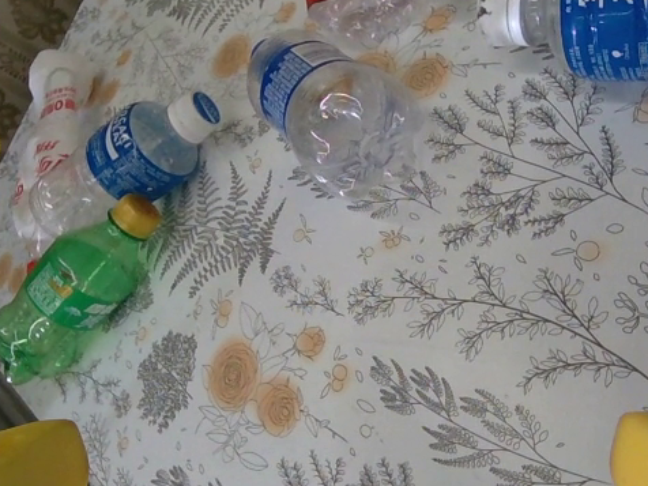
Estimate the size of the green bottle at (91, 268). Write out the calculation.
Physical span: about 16.2 cm
Opposite edges: (7, 374), (147, 200)
Span in pixels = sqrt((147 - 7)^2 + (374 - 200)^2) = 223 px
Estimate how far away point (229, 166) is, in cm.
37.6
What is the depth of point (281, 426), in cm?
27.9
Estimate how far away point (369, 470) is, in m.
0.243
